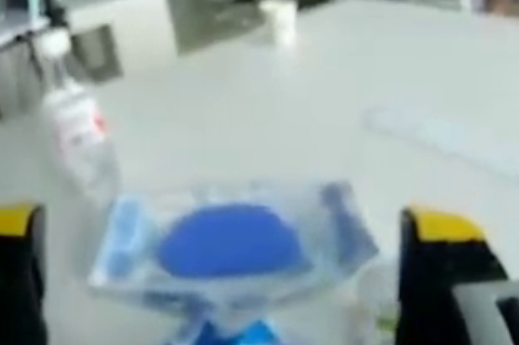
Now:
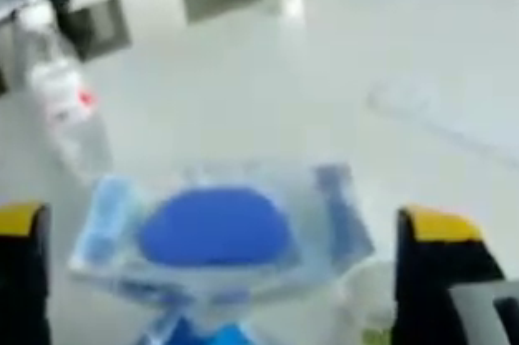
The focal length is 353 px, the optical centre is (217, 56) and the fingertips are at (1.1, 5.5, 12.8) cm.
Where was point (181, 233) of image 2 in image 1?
[197, 248]
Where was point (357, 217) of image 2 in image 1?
[361, 227]
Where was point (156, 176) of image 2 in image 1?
[168, 197]
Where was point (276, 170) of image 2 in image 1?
[281, 189]
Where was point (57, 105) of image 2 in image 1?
[71, 130]
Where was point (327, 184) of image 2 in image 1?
[331, 200]
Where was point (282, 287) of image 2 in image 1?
[296, 292]
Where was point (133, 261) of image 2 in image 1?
[154, 274]
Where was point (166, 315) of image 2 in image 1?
[190, 323]
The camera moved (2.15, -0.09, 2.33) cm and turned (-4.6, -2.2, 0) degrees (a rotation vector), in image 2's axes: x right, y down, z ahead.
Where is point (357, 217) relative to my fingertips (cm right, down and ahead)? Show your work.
In image 1: (361, 227)
Lens distortion: too large to triangulate
Estimated depth ≈ 20.4 cm
Right of the camera ≈ 9.3 cm
Down from the camera ≈ 10.7 cm
From the fingertips = (right, down, depth) - fingertips = (9.3, 10.7, 20.4) - (1.1, 5.5, 12.8) = (8.2, 5.2, 7.6) cm
Between the fingers? no
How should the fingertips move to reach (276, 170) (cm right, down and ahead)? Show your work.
In image 1: (281, 189)
Lens distortion: too large to triangulate
Estimated depth ≈ 28.4 cm
Right of the camera ≈ 5.0 cm
Down from the camera ≈ 9.6 cm
From the fingertips = (right, down, depth) - fingertips = (5.0, 9.6, 28.4) - (1.1, 5.5, 12.8) = (3.9, 4.1, 15.6) cm
Between the fingers? no
